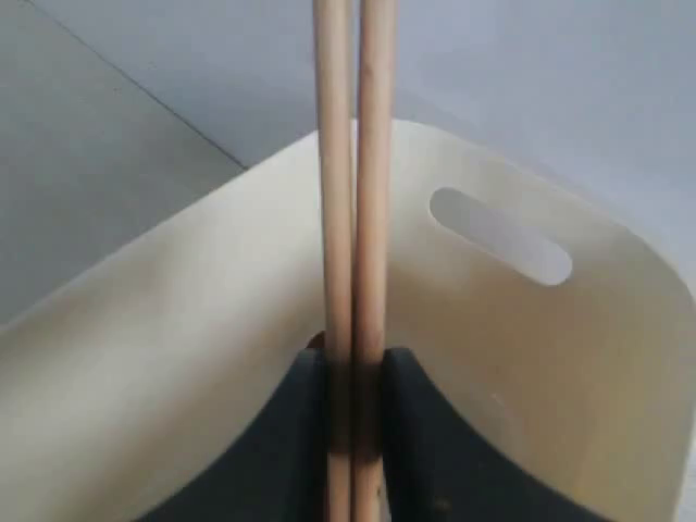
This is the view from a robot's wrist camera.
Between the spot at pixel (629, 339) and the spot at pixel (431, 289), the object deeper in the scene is the spot at pixel (431, 289).
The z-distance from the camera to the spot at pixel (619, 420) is 22.5 cm.
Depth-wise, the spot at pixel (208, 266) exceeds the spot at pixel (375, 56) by 14.2 cm.
